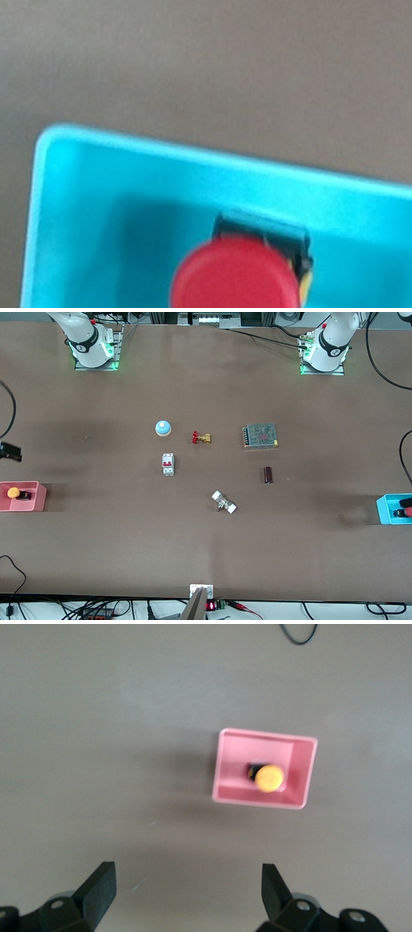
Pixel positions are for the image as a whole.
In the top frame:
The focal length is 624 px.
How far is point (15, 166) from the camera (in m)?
0.256
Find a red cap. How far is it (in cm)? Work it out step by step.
Pixel: (236, 299)
Endpoints: (170, 297), (300, 297)
Apparent size = 300 - 170 = 130 px
Real size ≈ 3.8 cm
Depth = focal length × real size / apparent size = 624 × 3.8 / 130 = 18.2 cm
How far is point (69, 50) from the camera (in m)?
0.248
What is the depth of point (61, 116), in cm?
25.2
